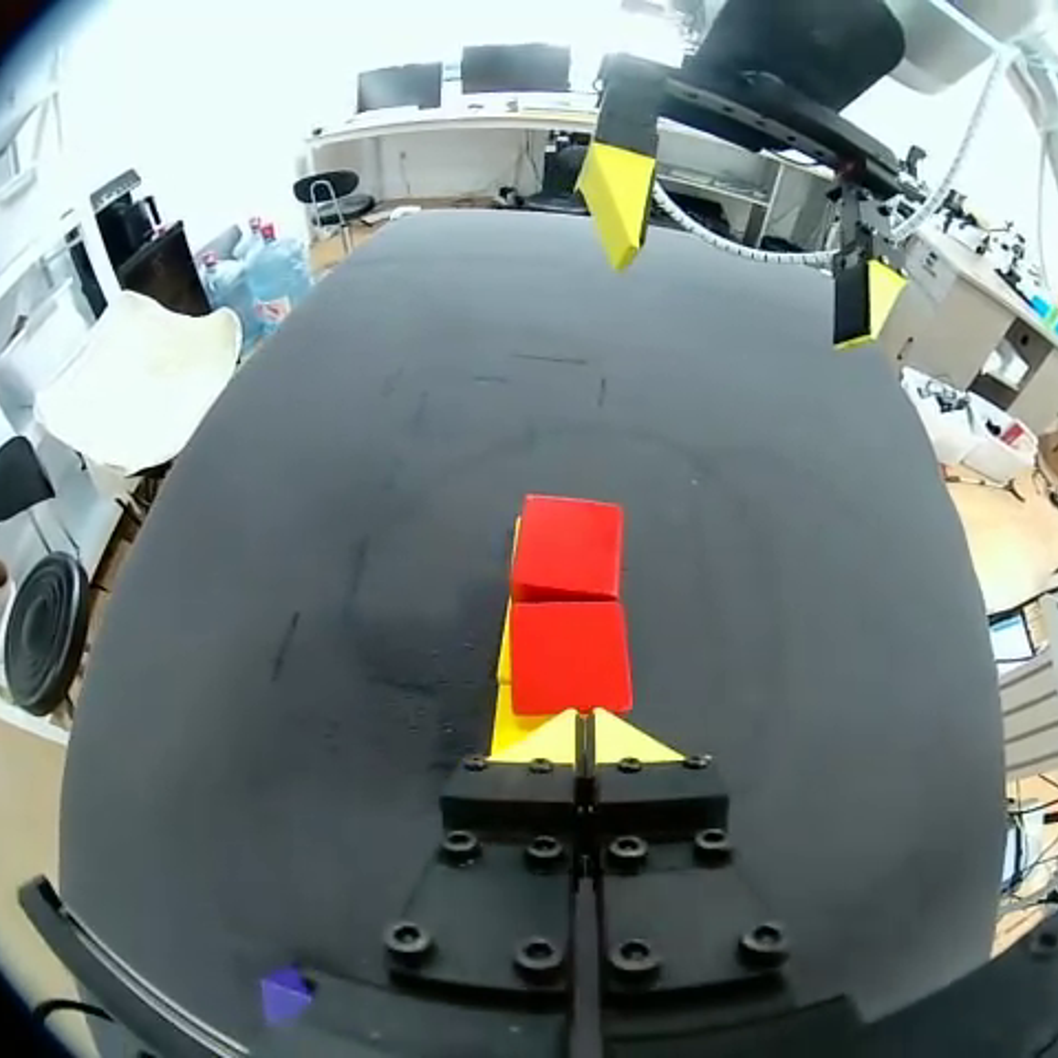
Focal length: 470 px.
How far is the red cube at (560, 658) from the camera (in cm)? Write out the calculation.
Physical size ~ 3.0 cm
Opposite edges: (513, 660), (627, 656)
Apparent size = sqrt((627 - 513)**2 + (660 - 656)**2) = 114 px
Depth = focal length * physical size / apparent size = 470 * 3.0 / 114 = 12.4 cm
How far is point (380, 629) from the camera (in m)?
0.23
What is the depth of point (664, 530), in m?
0.28
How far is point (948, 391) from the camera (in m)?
1.46
